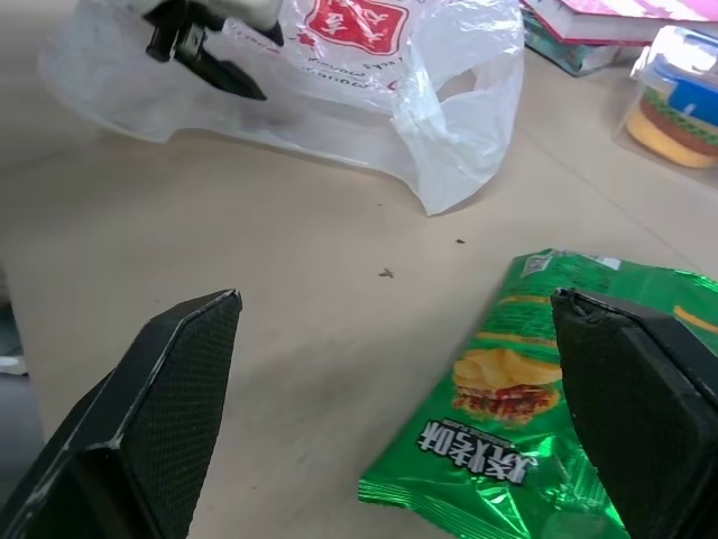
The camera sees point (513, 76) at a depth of twelve inches.
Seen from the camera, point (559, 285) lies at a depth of eight inches.
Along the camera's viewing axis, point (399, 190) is twelve inches out.
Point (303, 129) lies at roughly thirteen inches from the camera.
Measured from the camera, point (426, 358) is nine inches away.
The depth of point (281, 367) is eight inches.
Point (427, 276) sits ten inches from the camera.
